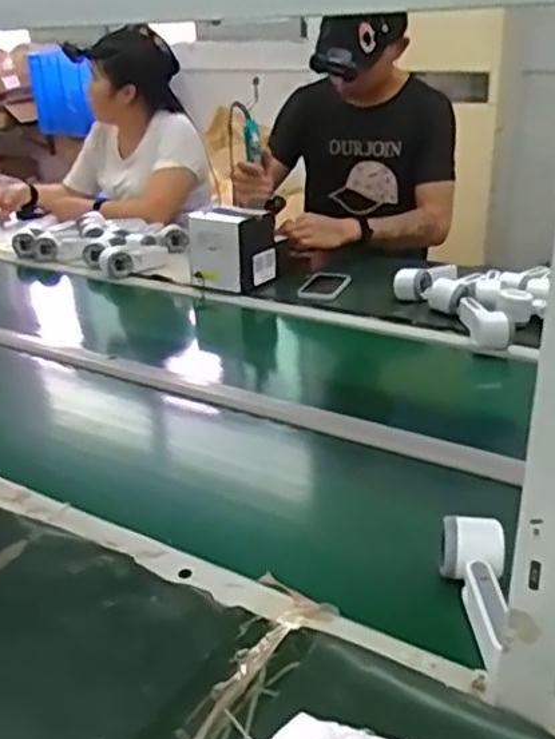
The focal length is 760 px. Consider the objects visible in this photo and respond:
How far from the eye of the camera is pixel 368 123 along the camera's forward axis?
175.2cm

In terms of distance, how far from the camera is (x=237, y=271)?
1.45 metres

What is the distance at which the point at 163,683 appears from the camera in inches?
23.77

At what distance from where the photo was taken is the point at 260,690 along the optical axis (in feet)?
1.93

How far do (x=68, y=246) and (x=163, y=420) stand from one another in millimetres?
783

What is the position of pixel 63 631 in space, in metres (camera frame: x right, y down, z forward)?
(-0.189, 0.232, 0.660)

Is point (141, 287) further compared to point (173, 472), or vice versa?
point (173, 472)

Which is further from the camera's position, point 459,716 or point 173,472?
point 173,472

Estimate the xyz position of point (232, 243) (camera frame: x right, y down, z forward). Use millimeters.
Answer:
(-86, -237, 1438)

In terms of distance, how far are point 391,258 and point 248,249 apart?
1.369ft

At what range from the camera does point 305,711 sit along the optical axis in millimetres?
546

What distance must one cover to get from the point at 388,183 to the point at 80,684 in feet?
4.66

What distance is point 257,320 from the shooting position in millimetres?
1591

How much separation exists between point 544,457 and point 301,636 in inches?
10.89

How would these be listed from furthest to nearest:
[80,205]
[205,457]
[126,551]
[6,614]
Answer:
[205,457], [80,205], [126,551], [6,614]

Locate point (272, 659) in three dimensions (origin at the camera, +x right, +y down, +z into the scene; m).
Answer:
(-0.004, 0.239, 0.616)

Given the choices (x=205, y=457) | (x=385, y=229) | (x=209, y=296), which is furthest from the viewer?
(x=205, y=457)

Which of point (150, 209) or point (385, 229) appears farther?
point (150, 209)

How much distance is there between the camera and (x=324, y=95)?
1.77 m

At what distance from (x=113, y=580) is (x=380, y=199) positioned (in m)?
1.29

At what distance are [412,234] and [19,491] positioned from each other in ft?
3.65

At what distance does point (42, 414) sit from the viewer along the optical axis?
7.343ft

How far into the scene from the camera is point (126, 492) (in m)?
2.45
